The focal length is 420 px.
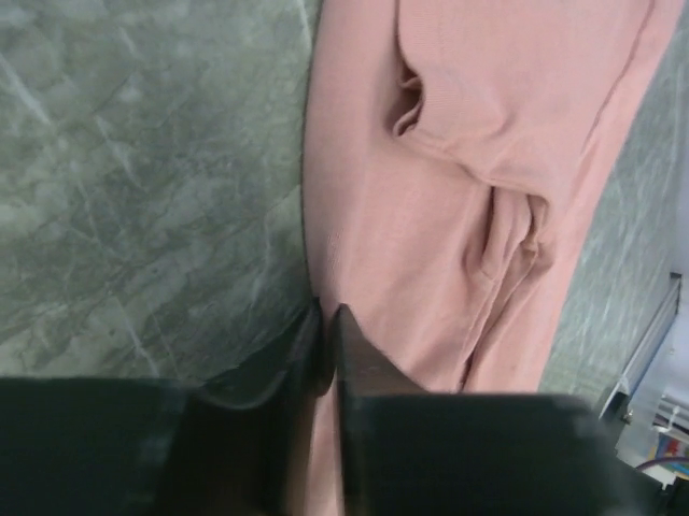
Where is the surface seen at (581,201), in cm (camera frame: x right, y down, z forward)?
(14.3, -3.6, 25.1)

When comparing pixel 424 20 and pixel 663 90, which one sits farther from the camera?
pixel 663 90

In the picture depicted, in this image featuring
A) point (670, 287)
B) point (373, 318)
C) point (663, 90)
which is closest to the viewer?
point (373, 318)

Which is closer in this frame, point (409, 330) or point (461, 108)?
point (461, 108)

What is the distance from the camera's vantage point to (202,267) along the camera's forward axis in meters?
0.120

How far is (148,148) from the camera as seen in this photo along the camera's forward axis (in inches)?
4.07

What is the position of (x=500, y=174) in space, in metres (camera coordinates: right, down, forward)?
(0.066, -0.036, 0.176)

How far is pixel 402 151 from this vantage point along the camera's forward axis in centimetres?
15.5

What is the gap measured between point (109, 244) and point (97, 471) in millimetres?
85

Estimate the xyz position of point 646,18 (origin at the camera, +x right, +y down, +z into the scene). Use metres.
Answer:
(0.169, -0.135, 0.232)

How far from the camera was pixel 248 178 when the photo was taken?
12.2 centimetres

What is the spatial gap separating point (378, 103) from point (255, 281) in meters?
0.072

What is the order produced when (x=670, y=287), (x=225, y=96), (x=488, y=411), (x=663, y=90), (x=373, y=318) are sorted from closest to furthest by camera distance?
1. (x=488, y=411)
2. (x=225, y=96)
3. (x=373, y=318)
4. (x=663, y=90)
5. (x=670, y=287)

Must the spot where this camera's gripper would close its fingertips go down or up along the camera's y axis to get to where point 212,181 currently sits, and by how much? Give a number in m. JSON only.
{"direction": "up", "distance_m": 0.040}

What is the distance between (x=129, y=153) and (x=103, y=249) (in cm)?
2.4

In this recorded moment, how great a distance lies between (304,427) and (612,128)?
247 mm

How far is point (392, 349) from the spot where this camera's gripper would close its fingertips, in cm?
4.5

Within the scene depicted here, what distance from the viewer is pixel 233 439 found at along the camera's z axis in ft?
0.157

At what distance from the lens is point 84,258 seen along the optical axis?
0.329 ft

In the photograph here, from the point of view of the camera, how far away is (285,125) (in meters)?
0.126

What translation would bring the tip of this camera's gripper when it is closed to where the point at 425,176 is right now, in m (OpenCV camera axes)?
(0.039, -0.051, 0.017)

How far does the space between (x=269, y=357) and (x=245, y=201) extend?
0.051 metres

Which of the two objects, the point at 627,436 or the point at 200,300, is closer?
the point at 200,300

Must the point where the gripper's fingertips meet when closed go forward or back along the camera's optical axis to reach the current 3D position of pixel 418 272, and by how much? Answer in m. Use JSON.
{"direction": "forward", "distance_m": 0.028}

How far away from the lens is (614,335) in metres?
0.423

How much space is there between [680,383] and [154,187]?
0.840m

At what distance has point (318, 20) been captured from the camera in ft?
0.408
